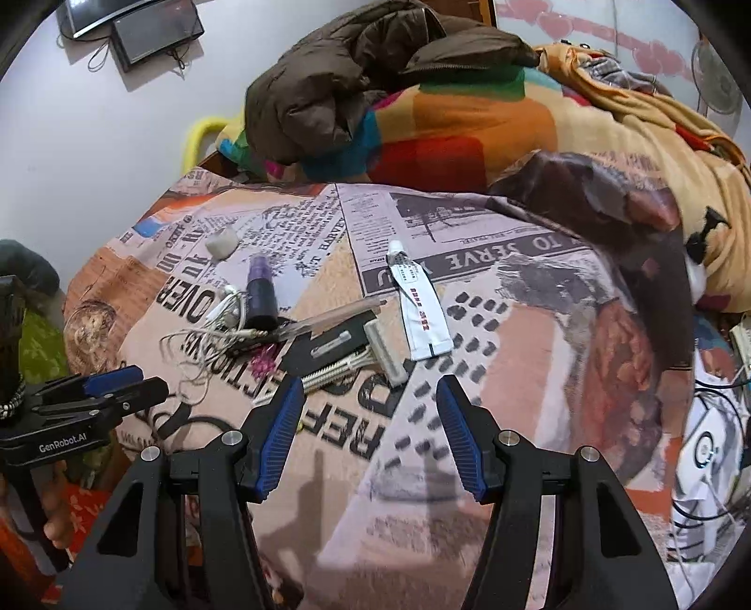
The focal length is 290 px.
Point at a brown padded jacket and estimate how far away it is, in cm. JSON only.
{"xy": [348, 80], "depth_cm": 28.1}
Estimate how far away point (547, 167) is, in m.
0.24
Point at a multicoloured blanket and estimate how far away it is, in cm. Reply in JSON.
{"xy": [470, 136], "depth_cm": 29.6}
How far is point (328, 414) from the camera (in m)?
0.18
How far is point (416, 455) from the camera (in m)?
0.15
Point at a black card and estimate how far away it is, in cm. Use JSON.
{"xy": [329, 347], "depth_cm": 20.4}
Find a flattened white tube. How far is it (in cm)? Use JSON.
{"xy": [418, 305], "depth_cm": 20.4}
